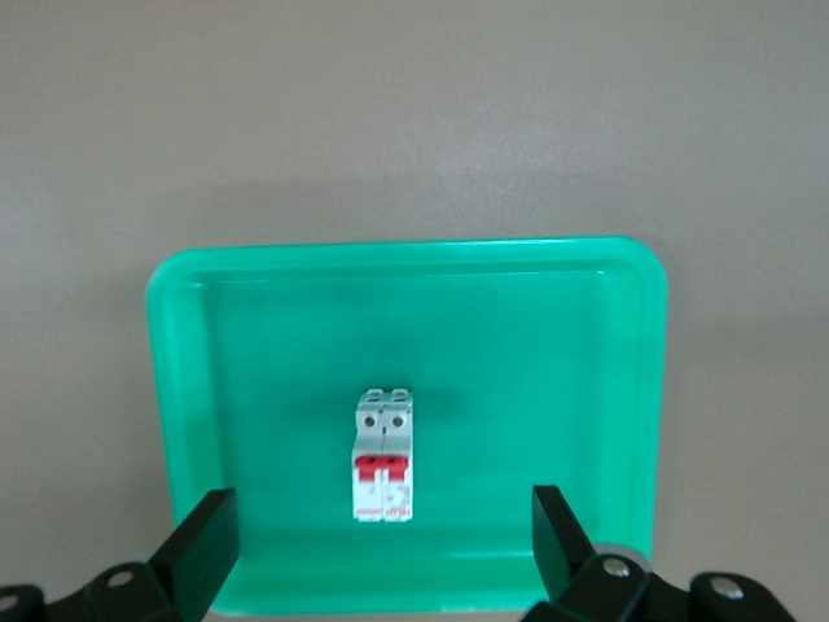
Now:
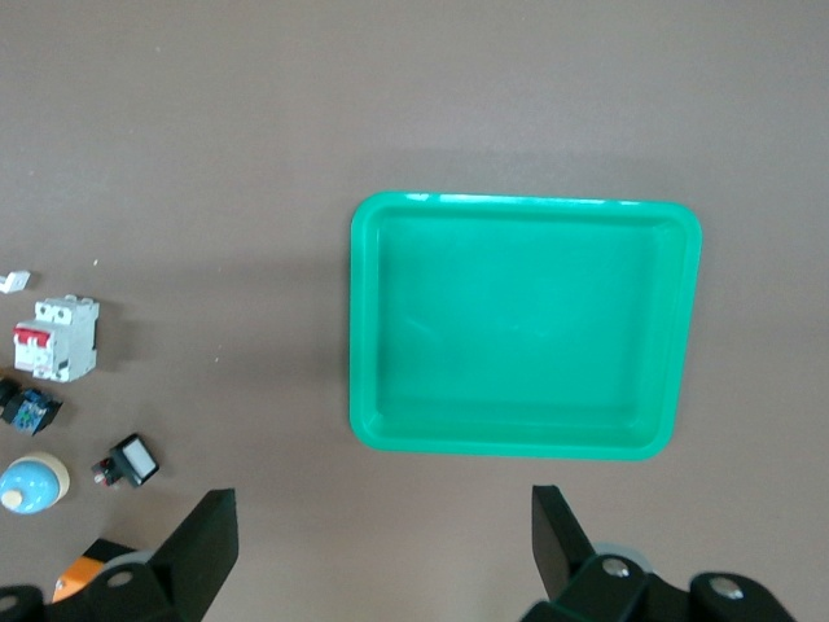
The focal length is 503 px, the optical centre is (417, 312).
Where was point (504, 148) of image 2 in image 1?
[368, 171]
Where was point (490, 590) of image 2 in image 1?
out of view
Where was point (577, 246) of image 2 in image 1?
[490, 306]
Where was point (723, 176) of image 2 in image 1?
[692, 191]
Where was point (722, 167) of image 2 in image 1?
[689, 178]
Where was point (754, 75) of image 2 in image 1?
[724, 42]
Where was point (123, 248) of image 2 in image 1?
out of view
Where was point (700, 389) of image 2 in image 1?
[686, 492]
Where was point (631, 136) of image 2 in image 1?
[553, 142]
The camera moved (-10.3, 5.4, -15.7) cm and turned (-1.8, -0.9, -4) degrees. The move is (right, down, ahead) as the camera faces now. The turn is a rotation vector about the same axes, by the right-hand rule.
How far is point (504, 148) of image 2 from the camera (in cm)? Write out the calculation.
Same point in image 1: (368, 171)
Lens distortion: small
Without the rotation = (368, 171) rotated by (1.8, 0.9, 4) degrees = (386, 151)
Shift in x = 386 - 504 = -118 px
Pixels from centre = 386 - 417 = -31 px
Depth = (focal length * move right - pixels from centre * move ahead) / shift = (503 * (-10.3) - (-31) * (-15.7)) / (-118) = (-5180.9 - 486.7) / (-118) = -5667.6 / (-118) = 48.0 cm
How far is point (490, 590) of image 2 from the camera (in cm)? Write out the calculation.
Same point in image 1: out of view, so can't triangulate
Estimated depth ~ 58.6 cm
